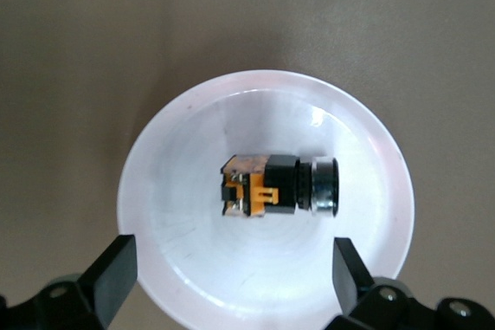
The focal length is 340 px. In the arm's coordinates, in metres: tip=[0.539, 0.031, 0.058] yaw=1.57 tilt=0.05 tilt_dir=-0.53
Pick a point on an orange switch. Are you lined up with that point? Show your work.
Orange switch: at (275, 186)
Going straight down, the gripper lands at: (242, 219)
Error right in the picture ~ 0.019 m
Error up in the picture ~ 0.020 m
Picture right, in the arm's axes = (cos(yaw), sin(yaw)) = (cos(1.57), sin(1.57)) = (0.001, 1.000)
Picture up, in the arm's axes = (-sin(yaw), cos(yaw)) = (-1.000, 0.001)
Move = error right * picture right + error up * picture up = 0.019 * (0.001, 1.000) + 0.020 * (-1.000, 0.001) = (-0.020, 0.019) m
Target = tip + move = (0.539, 0.031) + (-0.020, 0.019) = (0.519, 0.050) m
Distance to move = sqrt((-0.020)**2 + 0.019**2) = 0.028 m
Lined up (within 0.02 m)? 0.028 >= 0.02, so no
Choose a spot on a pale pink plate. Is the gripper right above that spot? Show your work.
Pale pink plate: at (197, 132)
Going straight down, the gripper lands at: (242, 219)
Error right in the picture ~ -0.030 m
Error up in the picture ~ 0.045 m
Picture right, in the arm's axes = (cos(yaw), sin(yaw)) = (cos(1.57), sin(1.57)) = (0.001, 1.000)
Picture up, in the arm's axes = (-sin(yaw), cos(yaw)) = (-1.000, 0.001)
Move = error right * picture right + error up * picture up = -0.030 * (0.001, 1.000) + 0.045 * (-1.000, 0.001) = (-0.045, -0.030) m
Target = tip + move = (0.539, 0.031) + (-0.045, -0.030) = (0.494, 0.001) m
Distance to move = sqrt((-0.045)**2 + (-0.030)**2) = 0.054 m
Lined up (within 0.02 m)? 0.054 >= 0.02, so no
